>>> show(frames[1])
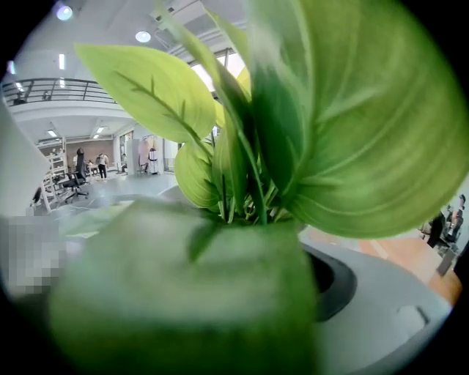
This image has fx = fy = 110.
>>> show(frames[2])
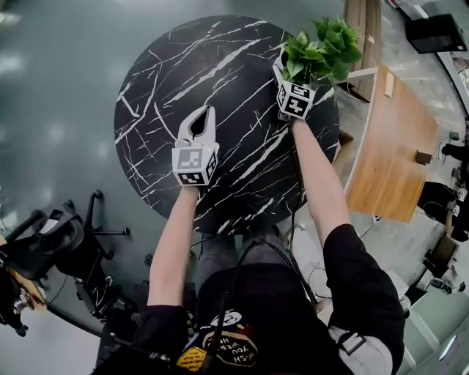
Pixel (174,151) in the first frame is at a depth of 3.83 m.
